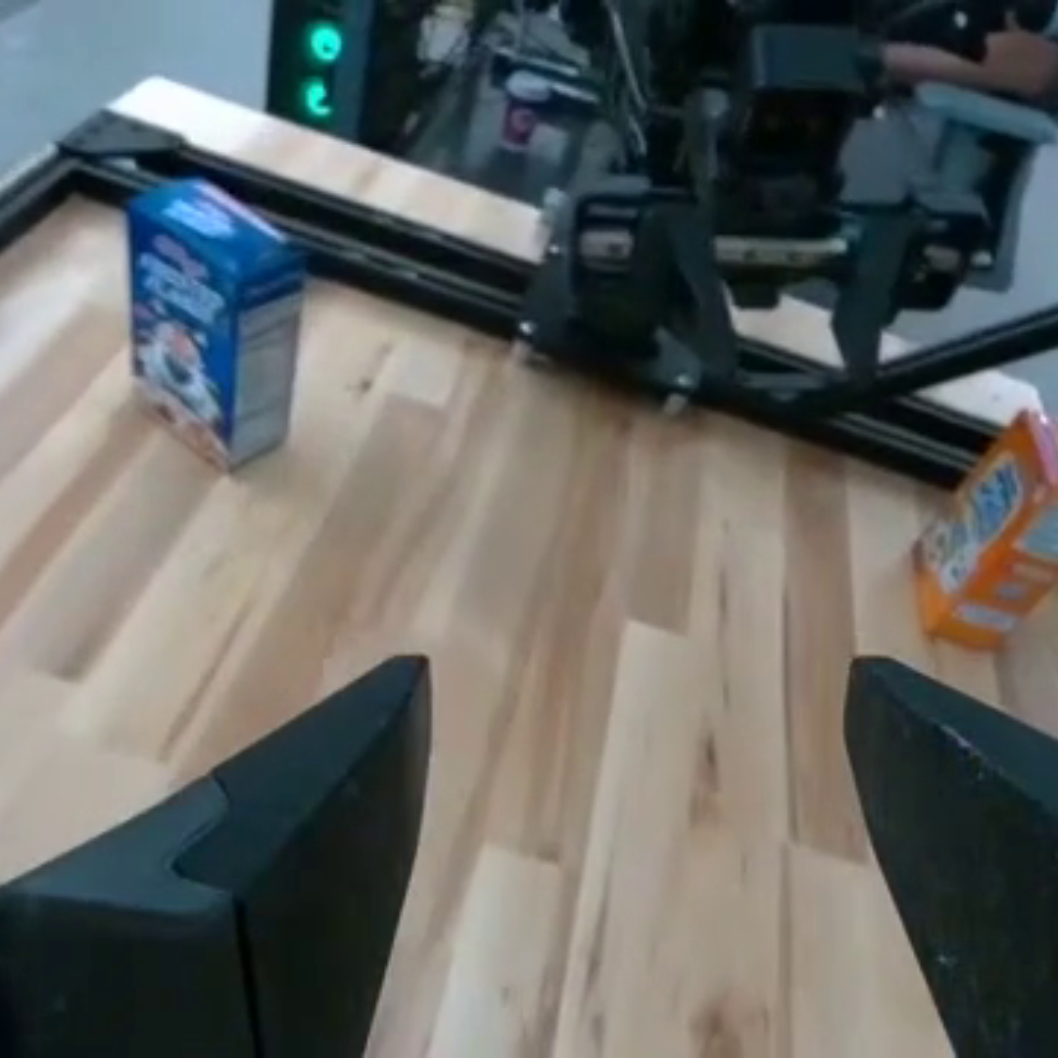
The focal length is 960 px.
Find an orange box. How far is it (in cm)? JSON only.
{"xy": [1033, 512], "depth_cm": 48.9}
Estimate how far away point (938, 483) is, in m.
0.66
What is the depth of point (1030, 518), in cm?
49.1
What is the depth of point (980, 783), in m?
0.08
